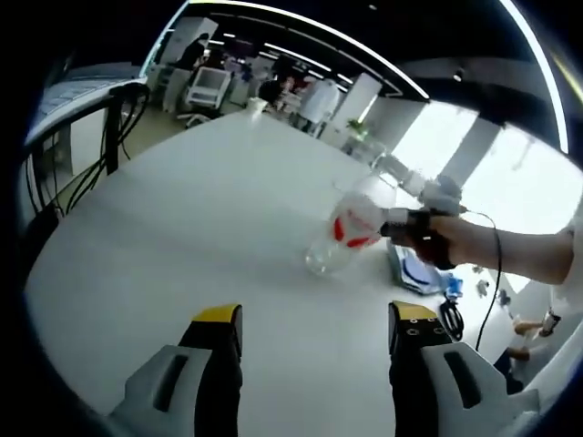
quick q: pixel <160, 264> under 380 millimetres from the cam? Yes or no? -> yes
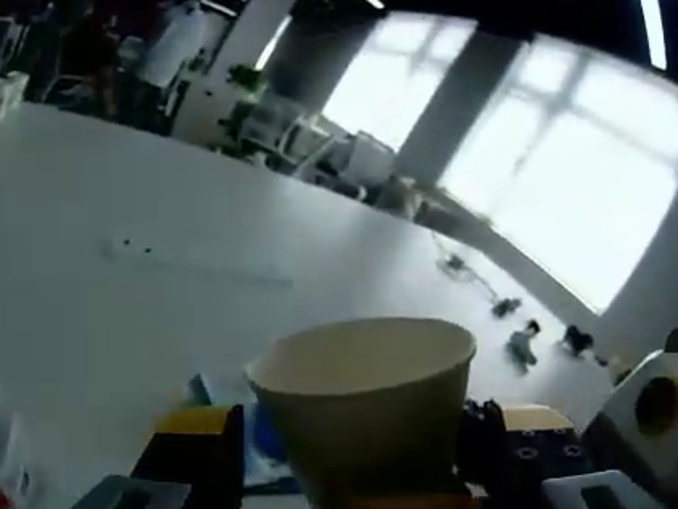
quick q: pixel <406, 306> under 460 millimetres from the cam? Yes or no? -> no
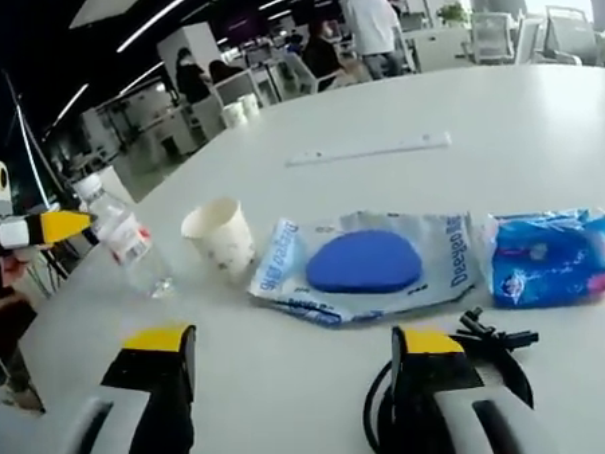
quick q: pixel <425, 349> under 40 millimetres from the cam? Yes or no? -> no
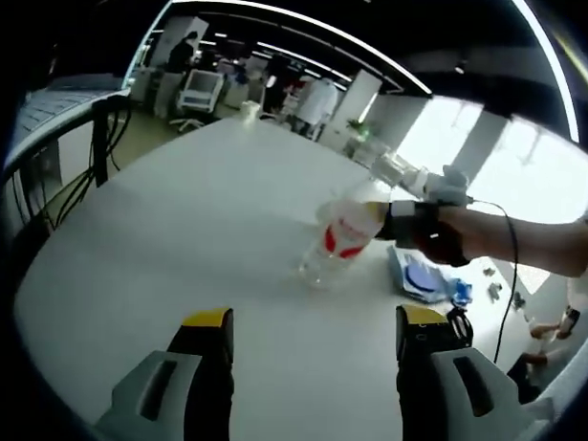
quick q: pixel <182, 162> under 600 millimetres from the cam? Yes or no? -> yes
